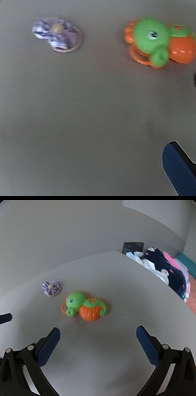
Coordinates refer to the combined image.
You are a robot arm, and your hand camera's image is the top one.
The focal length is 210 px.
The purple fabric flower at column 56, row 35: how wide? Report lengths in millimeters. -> 44 millimeters
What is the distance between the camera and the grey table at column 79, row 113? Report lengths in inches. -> 5.8 inches
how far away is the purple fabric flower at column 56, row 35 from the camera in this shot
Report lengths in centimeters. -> 17.5 centimeters
